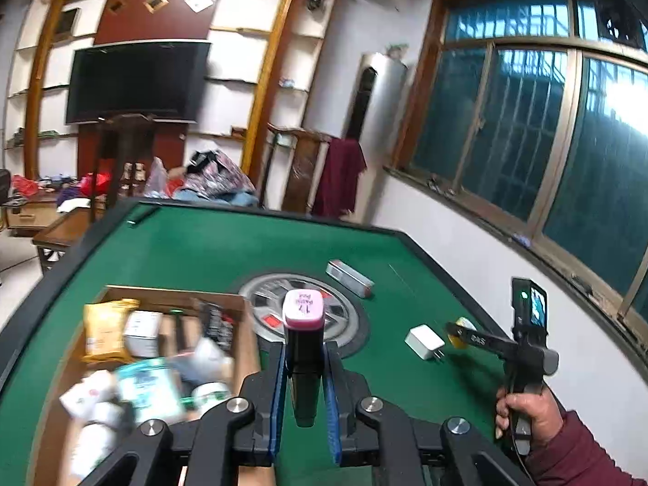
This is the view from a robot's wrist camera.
Measured across, the pink cap located at 304,309 comes to 1.3 cm.
distance from the television located at 136,83 to the pink cap located at 304,309 is roughly 237.7 cm
